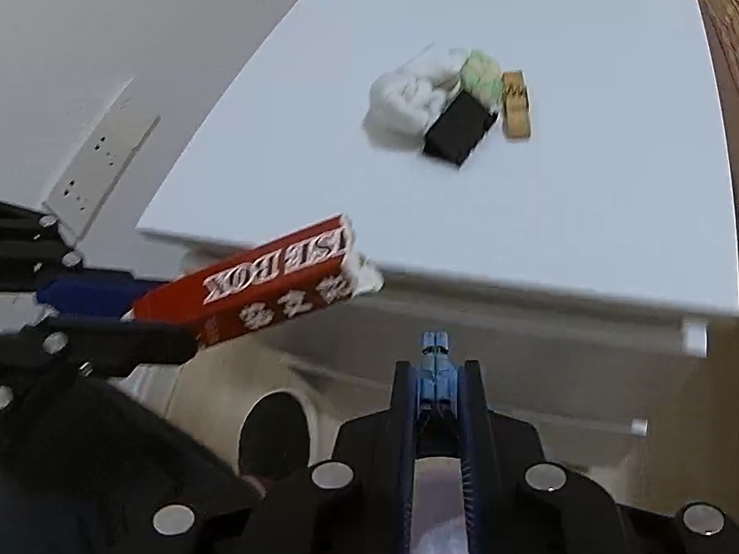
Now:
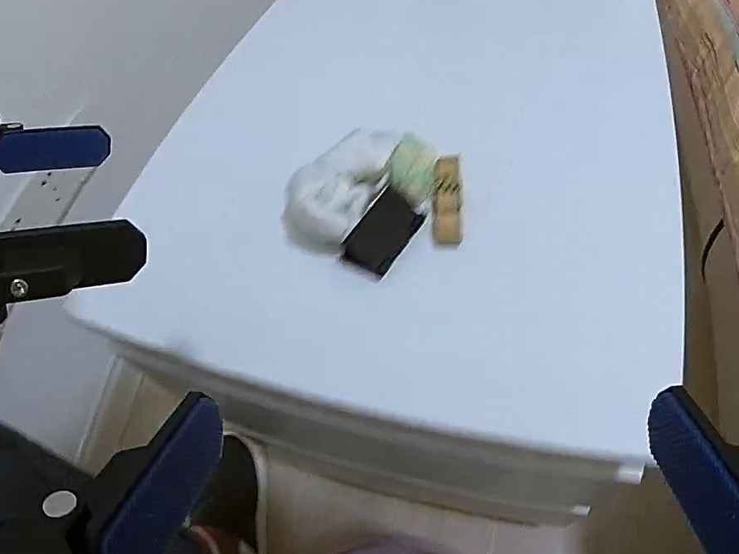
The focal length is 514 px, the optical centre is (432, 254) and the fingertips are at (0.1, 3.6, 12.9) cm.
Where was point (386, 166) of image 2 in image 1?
[459, 75]
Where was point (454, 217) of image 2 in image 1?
[522, 115]
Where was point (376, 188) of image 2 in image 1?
[451, 93]
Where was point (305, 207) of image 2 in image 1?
[391, 102]
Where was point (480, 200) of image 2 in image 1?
[543, 105]
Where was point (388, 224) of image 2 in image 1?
[464, 122]
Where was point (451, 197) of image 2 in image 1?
[519, 100]
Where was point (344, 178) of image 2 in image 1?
[423, 81]
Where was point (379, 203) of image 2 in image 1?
[454, 104]
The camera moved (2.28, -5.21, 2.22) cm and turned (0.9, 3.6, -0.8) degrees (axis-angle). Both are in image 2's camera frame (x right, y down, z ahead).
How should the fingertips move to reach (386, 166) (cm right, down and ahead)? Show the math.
Same point in image 1: (459, 75)
Lens distortion: too large to triangulate
Depth ≈ 24.6 cm
Right of the camera = (x - centre x) * depth / focal length = (386 - 432) * 24.6 / 514 = -2.2 cm
Down from the camera = (y - centre y) * depth / focal length = (166 - 254) * 24.6 / 514 = -4.2 cm
Offset = (right, down, depth) - fingertips = (-2.2, -4.2, 24.6) - (0.1, 3.6, 12.9) = (-2.3, -7.8, 11.7) cm
Between the fingers? no
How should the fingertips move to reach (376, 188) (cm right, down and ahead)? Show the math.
Same point in image 1: (451, 93)
Lens distortion: too large to triangulate
Depth ≈ 24.6 cm
Right of the camera = (x - centre x) * depth / focal length = (376 - 432) * 24.6 / 514 = -2.7 cm
Down from the camera = (y - centre y) * depth / focal length = (188 - 254) * 24.6 / 514 = -3.2 cm
Offset = (right, down, depth) - fingertips = (-2.7, -3.2, 24.6) - (0.1, 3.6, 12.9) = (-2.8, -6.8, 11.7) cm
Between the fingers? no
